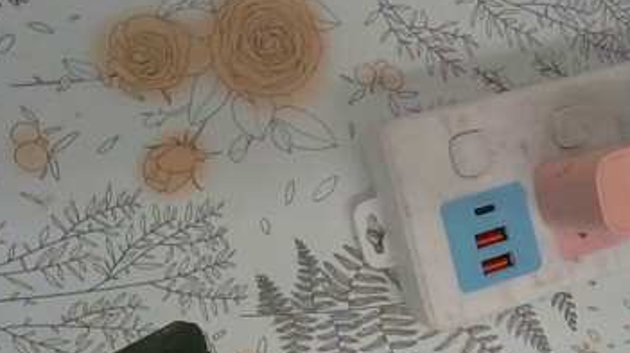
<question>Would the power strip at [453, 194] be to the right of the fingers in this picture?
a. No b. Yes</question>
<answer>b. Yes</answer>
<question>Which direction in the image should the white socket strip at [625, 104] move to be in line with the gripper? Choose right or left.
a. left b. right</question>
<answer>a. left</answer>
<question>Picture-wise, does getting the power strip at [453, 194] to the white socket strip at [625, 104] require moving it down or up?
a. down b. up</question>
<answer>b. up</answer>
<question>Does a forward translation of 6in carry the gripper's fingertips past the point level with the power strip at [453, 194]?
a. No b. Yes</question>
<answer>b. Yes</answer>
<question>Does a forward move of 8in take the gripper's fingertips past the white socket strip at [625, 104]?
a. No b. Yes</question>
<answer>b. Yes</answer>
